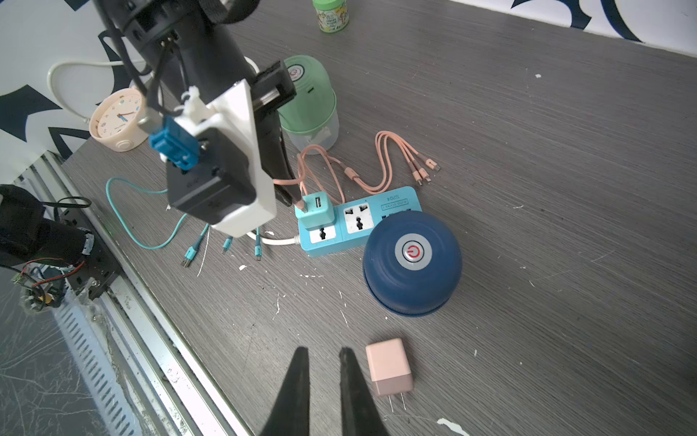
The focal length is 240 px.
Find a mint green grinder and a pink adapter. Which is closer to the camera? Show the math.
Mint green grinder: at (313, 98), depth ~ 30.5 cm
Pink adapter: at (388, 366), depth ~ 25.3 cm
Compare the depths: 25.3 < 30.5
Closer: pink adapter
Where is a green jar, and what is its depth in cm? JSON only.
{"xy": [331, 14], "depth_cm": 46.4}
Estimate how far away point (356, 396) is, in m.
0.068
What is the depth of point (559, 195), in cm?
30.0
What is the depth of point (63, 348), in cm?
37.1
